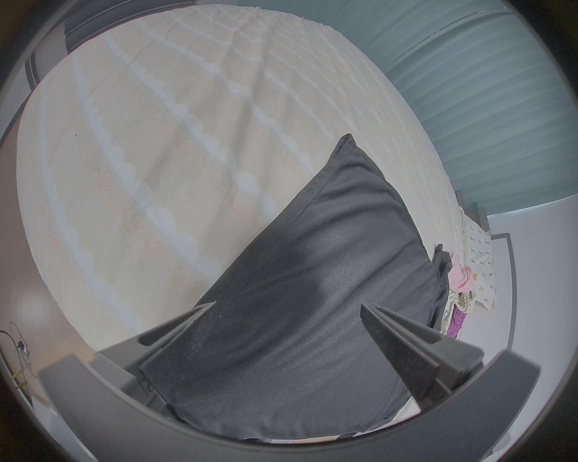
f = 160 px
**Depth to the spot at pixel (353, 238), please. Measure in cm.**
around 18.8 centimetres

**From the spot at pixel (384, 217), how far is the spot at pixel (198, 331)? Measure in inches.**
around 10.5 inches

